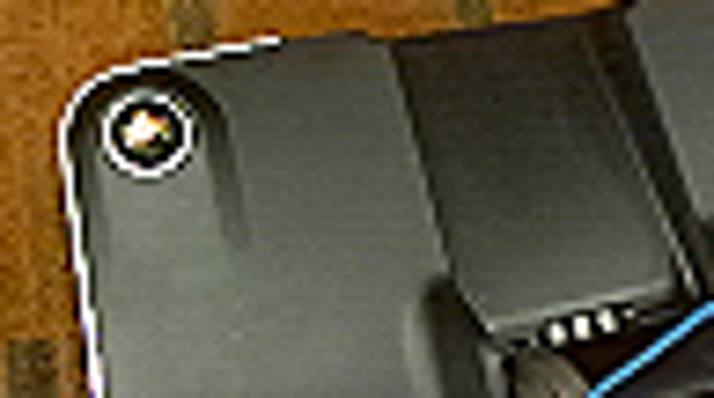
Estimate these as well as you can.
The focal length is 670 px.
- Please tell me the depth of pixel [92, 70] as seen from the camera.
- 28.0 inches.
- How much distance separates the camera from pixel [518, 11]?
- It's about 31.9 inches away.
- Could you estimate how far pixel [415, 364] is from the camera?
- Close to 16.2 inches.
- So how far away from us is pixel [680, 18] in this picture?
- Close to 20.3 inches.
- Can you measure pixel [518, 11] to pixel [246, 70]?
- I get 18.3 inches.
